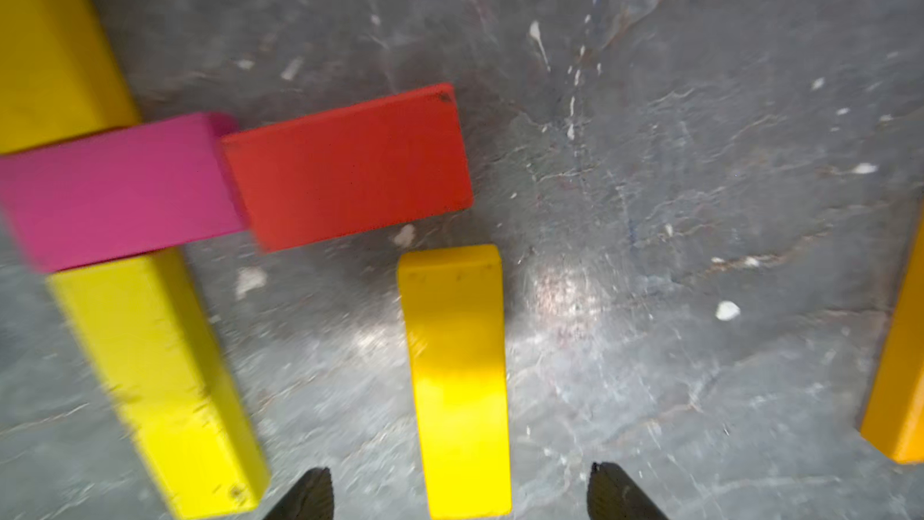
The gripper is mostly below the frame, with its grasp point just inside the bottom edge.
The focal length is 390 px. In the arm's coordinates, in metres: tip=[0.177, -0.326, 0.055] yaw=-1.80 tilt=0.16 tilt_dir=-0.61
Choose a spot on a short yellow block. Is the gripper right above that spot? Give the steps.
Short yellow block: at (456, 379)
Going straight down, the gripper lands at: (454, 411)
Offset right in the picture ≈ 0.000 m
Offset up in the picture ≈ 0.011 m
Picture right, in the arm's axes = (cos(yaw), sin(yaw)) = (cos(-1.80), sin(-1.80)) = (-0.227, -0.974)
Picture up, in the arm's axes = (-sin(yaw), cos(yaw)) = (0.974, -0.227)
Move = offset right × picture right + offset up × picture up = 0.000 × (-0.227, -0.974) + 0.011 × (0.974, -0.227) = (0.011, -0.002) m
Goal = tip + move = (0.177, -0.326) + (0.011, -0.002) = (0.188, -0.328) m
Distance to move = √(0.011² + (-0.002)²) = 0.011 m
Lined up (within 0.02 m)? 0.011 < 0.02, so yes
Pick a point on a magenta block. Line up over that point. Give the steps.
Magenta block: at (109, 192)
Going straight down, the gripper lands at: (454, 411)
Offset right in the picture ≈ -0.088 m
Offset up in the picture ≈ 0.066 m
Picture right, in the arm's axes = (cos(yaw), sin(yaw)) = (cos(-1.80), sin(-1.80)) = (-0.227, -0.974)
Picture up, in the arm's axes = (-sin(yaw), cos(yaw)) = (0.974, -0.227)
Move = offset right × picture right + offset up × picture up = -0.088 × (-0.227, -0.974) + 0.066 × (0.974, -0.227) = (0.084, 0.071) m
Goal = tip + move = (0.177, -0.326) + (0.084, 0.071) = (0.261, -0.255) m
Distance to move = √(0.084² + 0.071²) = 0.110 m
Lined up already (within 0.02 m)? 0.110 ≥ 0.02, so no
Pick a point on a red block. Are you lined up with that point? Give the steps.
Red block: at (350, 166)
Going straight down, the gripper lands at: (454, 411)
Offset right in the picture ≈ -0.027 m
Offset up in the picture ≈ 0.071 m
Picture right, in the arm's axes = (cos(yaw), sin(yaw)) = (cos(-1.80), sin(-1.80)) = (-0.227, -0.974)
Picture up, in the arm's axes = (-sin(yaw), cos(yaw)) = (0.974, -0.227)
Move = offset right × picture right + offset up × picture up = -0.027 × (-0.227, -0.974) + 0.071 × (0.974, -0.227) = (0.075, 0.010) m
Goal = tip + move = (0.177, -0.326) + (0.075, 0.010) = (0.252, -0.316) m
Distance to move = √(0.075² + 0.010²) = 0.076 m
Lined up (within 0.02 m)? 0.076 ≥ 0.02, so no
